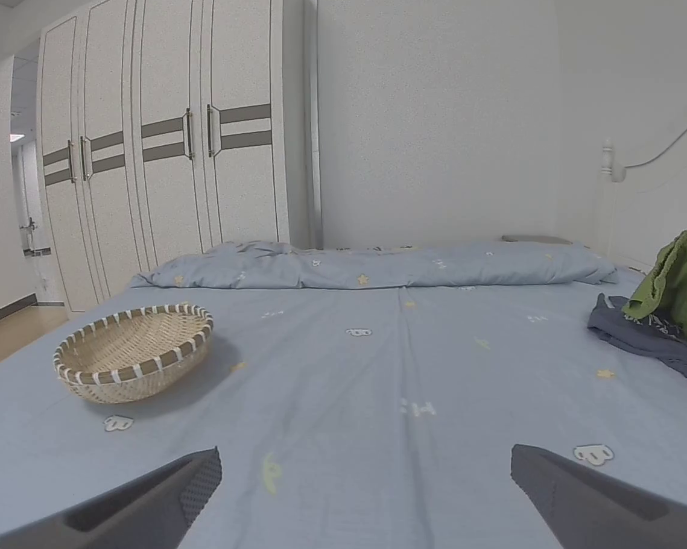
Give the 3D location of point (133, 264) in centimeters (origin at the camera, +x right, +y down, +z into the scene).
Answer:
(-114.5, -6.6, 153.5)

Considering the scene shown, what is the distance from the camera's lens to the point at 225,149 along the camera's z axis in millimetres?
1349

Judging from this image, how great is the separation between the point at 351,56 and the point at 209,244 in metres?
1.34

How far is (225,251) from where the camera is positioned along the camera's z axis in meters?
1.18

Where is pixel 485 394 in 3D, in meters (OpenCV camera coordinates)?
(0.200, 0.169, 0.395)

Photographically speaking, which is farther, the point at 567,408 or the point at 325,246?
the point at 325,246

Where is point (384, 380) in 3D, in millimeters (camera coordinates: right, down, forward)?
(60, 158, 446)

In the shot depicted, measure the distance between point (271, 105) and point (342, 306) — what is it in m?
1.03

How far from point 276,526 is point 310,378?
0.793ft

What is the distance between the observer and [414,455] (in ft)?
0.99

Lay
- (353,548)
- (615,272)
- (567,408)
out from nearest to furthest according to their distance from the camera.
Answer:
(353,548)
(567,408)
(615,272)

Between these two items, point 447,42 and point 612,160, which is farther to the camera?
point 447,42

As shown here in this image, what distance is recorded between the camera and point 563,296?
0.76 meters

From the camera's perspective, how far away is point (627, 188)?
1.04 m

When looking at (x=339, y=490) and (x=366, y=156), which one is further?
(x=366, y=156)

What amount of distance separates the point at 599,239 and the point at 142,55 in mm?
2451

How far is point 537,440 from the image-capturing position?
0.29 meters

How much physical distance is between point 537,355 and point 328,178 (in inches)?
63.68

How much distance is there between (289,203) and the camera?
1.42 metres

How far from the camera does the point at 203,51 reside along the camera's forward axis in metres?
1.23

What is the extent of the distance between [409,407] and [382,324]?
270 millimetres

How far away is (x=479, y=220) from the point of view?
184.4cm

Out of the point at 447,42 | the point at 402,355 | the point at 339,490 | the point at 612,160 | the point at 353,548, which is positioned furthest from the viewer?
the point at 447,42
